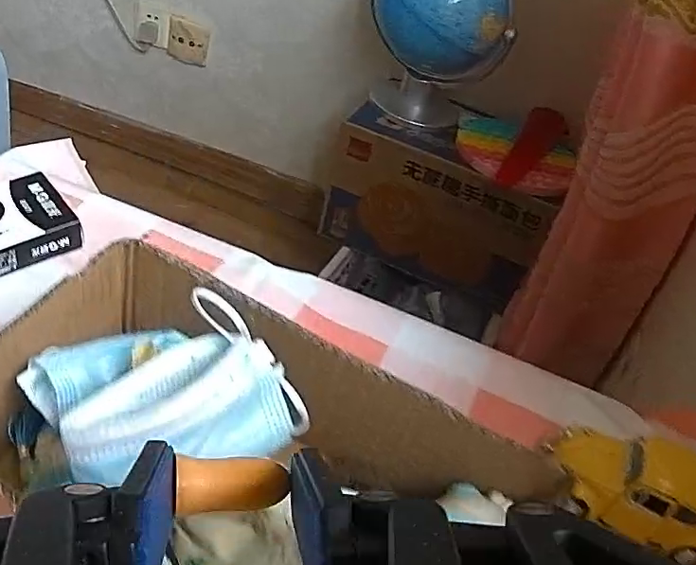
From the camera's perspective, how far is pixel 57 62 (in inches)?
55.97

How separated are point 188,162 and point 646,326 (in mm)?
989

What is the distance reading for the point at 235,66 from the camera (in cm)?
128.7

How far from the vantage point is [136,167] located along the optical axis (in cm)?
143.7

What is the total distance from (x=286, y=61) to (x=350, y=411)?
1.052 meters

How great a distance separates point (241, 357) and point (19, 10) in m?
1.455

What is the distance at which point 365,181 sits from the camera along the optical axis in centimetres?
103.8

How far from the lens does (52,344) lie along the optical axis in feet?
0.960

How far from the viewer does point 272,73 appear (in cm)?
126.6

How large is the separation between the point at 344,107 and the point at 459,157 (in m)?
0.347

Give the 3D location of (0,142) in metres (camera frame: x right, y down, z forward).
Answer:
(-0.459, -0.192, 0.850)

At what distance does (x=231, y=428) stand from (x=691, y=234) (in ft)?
2.178

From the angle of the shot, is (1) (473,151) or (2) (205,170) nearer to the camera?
(1) (473,151)

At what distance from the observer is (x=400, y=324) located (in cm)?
42.2

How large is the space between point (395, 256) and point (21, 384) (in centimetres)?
86.1

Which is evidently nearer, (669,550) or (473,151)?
(669,550)

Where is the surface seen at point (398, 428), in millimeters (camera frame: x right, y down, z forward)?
(22, 62, 297)

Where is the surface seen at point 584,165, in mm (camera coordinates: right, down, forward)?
(272, -132, 766)

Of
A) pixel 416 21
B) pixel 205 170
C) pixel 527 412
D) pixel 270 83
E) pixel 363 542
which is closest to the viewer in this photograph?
pixel 363 542

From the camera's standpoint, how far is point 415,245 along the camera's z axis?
1.067m

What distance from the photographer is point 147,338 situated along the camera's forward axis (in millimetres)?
298

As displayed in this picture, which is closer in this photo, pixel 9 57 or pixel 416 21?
pixel 416 21

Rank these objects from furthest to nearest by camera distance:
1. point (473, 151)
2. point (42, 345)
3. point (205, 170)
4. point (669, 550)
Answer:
point (205, 170)
point (473, 151)
point (669, 550)
point (42, 345)
